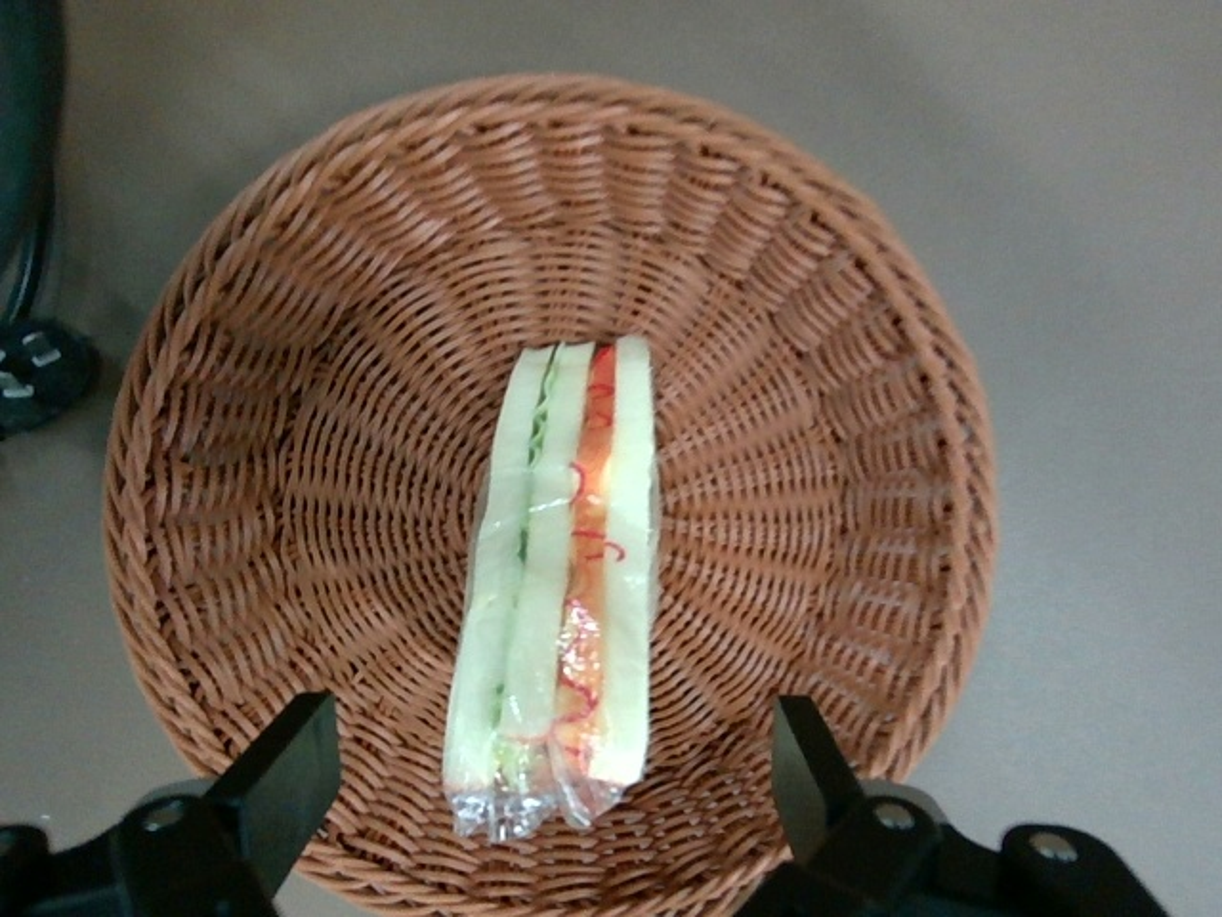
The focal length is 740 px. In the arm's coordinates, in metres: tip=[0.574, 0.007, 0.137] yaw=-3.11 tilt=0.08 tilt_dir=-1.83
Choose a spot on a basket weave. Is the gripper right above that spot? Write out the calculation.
Basket weave: at (337, 335)
Going straight down, the gripper lands at: (564, 673)
Gap right in the picture ≈ -0.086 m
Gap up in the picture ≈ 0.093 m
Picture right, in the arm's axes = (cos(yaw), sin(yaw)) = (cos(-3.11), sin(-3.11)) = (-1.000, -0.032)
Picture up, in the arm's axes = (-sin(yaw), cos(yaw)) = (0.032, -1.000)
Move = gap right × picture right + gap up × picture up = -0.086 × (-1.000, -0.032) + 0.093 × (0.032, -1.000) = (0.089, -0.090) m
Goal = tip + move = (0.574, 0.007) + (0.089, -0.090) = (0.663, -0.083) m
Distance to move = √(0.089² + (-0.090)²) = 0.127 m
Lined up (within 0.02 m)? 0.127 ≥ 0.02, so no
